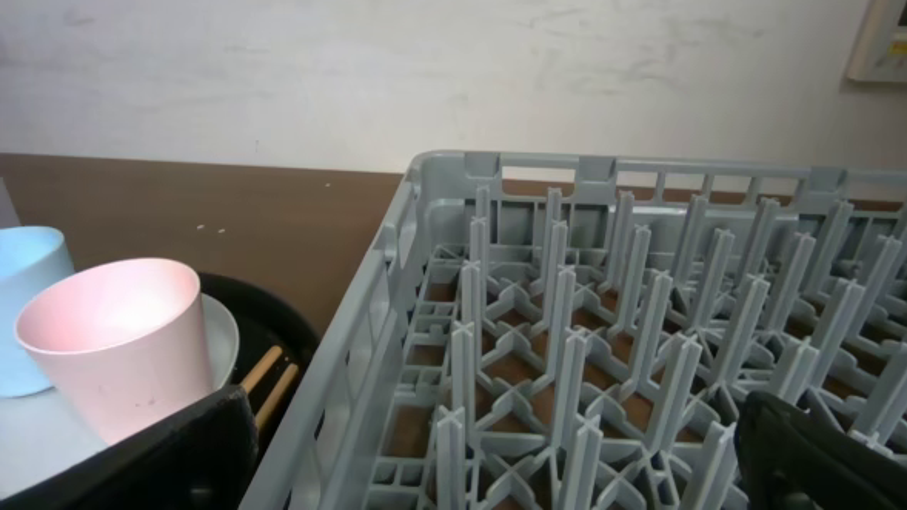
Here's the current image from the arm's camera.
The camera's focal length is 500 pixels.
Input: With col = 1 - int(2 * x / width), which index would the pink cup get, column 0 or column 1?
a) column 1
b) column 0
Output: a
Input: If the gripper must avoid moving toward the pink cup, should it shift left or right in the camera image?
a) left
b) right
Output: b
